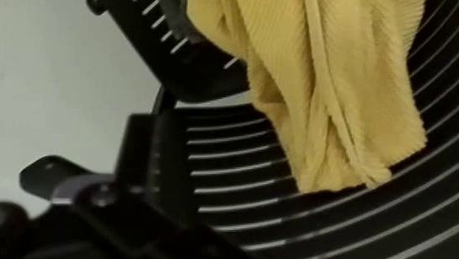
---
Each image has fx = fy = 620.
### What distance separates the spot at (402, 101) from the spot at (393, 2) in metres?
roughly 0.106 m

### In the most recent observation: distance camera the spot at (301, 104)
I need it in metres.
roughly 0.681 m

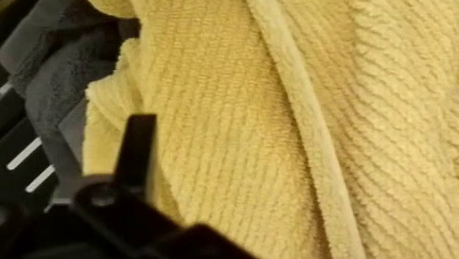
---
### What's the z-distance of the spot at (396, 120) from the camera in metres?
roughly 0.278 m

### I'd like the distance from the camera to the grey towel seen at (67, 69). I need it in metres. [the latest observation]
roughly 0.442 m

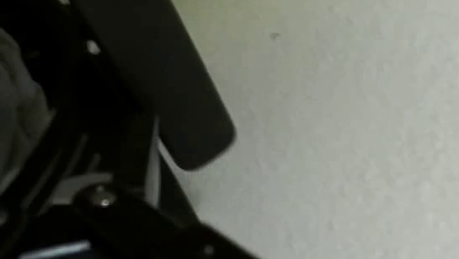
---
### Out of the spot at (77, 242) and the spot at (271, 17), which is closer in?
the spot at (77, 242)

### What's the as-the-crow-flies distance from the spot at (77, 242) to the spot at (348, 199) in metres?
roughly 0.418 m

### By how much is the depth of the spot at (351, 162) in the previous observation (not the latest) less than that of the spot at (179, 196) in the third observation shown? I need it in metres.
0.143 m

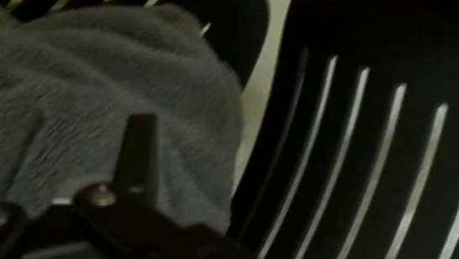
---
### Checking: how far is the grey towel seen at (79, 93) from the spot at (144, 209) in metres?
roughly 0.243 m

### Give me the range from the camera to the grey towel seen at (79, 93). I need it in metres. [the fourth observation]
roughly 0.345 m

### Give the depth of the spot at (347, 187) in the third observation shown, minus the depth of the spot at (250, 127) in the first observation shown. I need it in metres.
-0.330 m

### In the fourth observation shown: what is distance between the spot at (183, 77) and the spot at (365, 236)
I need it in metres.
roughly 0.147 m

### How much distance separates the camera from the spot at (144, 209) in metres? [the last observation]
roughly 0.115 m

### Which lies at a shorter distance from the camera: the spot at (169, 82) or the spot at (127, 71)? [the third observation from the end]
the spot at (169, 82)

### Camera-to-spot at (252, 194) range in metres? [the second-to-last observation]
roughly 0.573 m

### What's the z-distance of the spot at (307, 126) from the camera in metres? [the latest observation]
roughly 0.412 m

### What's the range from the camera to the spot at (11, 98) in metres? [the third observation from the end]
roughly 0.494 m

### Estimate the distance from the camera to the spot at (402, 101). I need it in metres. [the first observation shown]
roughly 0.660 m

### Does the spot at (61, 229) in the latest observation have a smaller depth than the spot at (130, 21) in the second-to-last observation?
yes

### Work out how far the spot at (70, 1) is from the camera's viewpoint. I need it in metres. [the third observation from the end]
roughly 0.427 m

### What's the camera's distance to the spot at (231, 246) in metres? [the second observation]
roughly 0.097 m

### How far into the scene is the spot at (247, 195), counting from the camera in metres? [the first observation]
roughly 0.774 m

